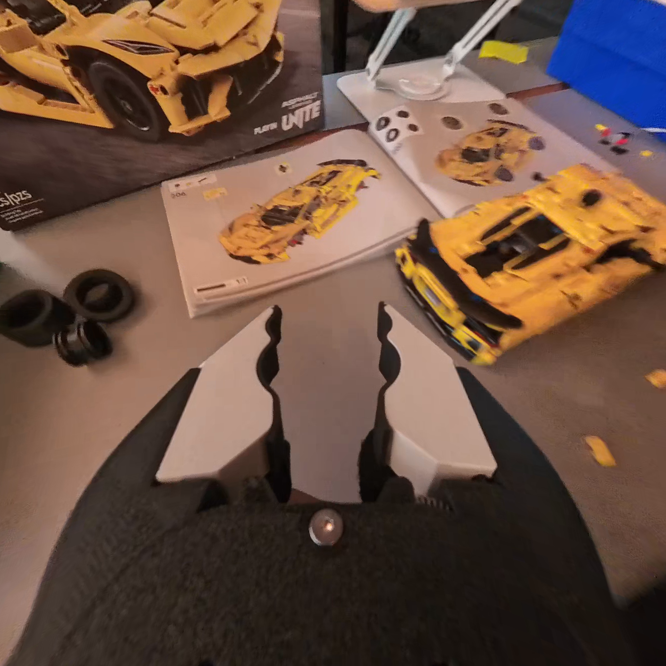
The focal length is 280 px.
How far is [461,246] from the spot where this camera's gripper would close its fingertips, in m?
0.133

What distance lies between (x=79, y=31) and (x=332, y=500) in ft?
1.320

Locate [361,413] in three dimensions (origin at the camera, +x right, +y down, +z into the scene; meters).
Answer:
(0.021, 0.060, 0.208)

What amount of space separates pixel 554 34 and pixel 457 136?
2934mm

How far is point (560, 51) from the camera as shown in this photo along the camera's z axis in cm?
44.2

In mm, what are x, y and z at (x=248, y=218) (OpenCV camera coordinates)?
(-90, -121, 297)

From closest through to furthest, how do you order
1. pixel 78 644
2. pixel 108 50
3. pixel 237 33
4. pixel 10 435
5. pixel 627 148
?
pixel 78 644 < pixel 10 435 < pixel 108 50 < pixel 237 33 < pixel 627 148

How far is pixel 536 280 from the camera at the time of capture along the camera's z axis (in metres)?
0.202

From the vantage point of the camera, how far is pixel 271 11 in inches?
10.69

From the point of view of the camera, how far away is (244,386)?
0.084 meters

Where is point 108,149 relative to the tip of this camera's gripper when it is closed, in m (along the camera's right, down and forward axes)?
(-0.225, -0.169, 0.126)

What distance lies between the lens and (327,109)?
1.344 feet

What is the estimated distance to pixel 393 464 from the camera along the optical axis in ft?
0.243

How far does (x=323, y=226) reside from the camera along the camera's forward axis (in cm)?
29.0

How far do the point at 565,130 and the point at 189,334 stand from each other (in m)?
0.551

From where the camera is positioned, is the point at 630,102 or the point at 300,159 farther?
the point at 630,102

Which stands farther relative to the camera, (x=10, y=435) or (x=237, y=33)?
(x=237, y=33)

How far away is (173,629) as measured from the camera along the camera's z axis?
0.039 metres

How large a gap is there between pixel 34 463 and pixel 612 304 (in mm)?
476

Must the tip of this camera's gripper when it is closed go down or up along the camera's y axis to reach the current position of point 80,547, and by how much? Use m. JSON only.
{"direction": "down", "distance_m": 0.053}

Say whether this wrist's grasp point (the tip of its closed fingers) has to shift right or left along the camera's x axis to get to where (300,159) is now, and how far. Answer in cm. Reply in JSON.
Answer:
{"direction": "left", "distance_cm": 4.0}

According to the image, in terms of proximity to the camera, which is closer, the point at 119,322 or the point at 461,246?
the point at 461,246

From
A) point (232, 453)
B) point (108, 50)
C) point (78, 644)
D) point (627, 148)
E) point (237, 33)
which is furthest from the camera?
point (627, 148)

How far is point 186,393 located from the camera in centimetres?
8.2

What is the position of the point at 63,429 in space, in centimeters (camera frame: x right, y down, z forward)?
(-19.3, 6.9, 20.1)

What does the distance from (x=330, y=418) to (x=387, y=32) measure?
476 mm

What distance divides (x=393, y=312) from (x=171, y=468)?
97mm
